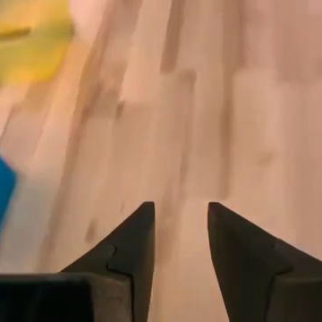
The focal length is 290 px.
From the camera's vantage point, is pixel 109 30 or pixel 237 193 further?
pixel 109 30

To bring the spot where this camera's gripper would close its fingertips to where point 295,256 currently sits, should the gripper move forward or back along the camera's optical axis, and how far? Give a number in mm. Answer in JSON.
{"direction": "back", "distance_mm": 43}

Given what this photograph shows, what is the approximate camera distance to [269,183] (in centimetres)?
26.7

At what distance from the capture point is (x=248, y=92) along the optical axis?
31.5 centimetres

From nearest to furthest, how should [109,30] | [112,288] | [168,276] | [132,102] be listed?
[112,288] → [168,276] → [132,102] → [109,30]

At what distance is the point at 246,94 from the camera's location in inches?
12.38

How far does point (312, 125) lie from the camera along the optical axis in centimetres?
28.4

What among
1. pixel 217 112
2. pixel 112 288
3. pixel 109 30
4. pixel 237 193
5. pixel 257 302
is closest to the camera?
pixel 112 288

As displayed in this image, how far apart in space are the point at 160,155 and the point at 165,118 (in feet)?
0.152

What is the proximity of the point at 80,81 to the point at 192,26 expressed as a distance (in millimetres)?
162

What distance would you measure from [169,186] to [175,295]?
97mm

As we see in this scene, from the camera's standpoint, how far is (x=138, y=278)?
0.065 meters

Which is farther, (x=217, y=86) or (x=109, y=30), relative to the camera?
(x=109, y=30)

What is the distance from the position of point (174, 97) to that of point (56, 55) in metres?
0.175

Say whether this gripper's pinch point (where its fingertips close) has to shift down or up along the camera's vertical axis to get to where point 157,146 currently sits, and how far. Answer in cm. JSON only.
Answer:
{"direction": "up", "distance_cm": 3.5}

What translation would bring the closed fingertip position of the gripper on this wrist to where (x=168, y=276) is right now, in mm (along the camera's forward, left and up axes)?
(136, 2, -78)

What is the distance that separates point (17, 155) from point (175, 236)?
0.207m

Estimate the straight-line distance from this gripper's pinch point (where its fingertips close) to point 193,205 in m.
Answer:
0.163

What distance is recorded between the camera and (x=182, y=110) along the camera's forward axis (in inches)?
12.61

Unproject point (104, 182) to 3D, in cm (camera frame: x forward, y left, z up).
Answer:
(29.8, 5.9, -2.2)

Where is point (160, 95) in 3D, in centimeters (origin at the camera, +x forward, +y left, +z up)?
(33.5, 0.1, 7.6)

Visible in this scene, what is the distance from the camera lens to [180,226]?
10.36 inches

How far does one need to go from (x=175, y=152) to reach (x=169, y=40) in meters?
0.164

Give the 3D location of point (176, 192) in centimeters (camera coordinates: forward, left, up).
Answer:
(27.8, -1.5, -3.0)

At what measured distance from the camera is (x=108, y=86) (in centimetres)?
35.6

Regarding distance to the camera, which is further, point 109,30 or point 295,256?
point 109,30

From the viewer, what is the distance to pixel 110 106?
1.118 feet
